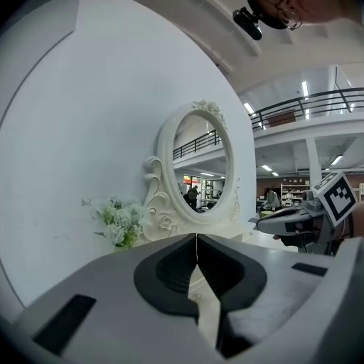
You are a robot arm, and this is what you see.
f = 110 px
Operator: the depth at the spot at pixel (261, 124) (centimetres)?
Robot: It's 268 cm away.
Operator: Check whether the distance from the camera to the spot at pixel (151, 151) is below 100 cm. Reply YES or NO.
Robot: YES
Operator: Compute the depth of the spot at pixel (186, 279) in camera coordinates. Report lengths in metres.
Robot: Its depth is about 0.08 m.
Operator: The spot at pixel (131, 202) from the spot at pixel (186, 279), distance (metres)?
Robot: Around 0.26 m, point to point.
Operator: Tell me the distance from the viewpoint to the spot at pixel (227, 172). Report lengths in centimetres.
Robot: About 71 cm from the camera.
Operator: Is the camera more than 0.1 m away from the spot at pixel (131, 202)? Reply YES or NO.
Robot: YES
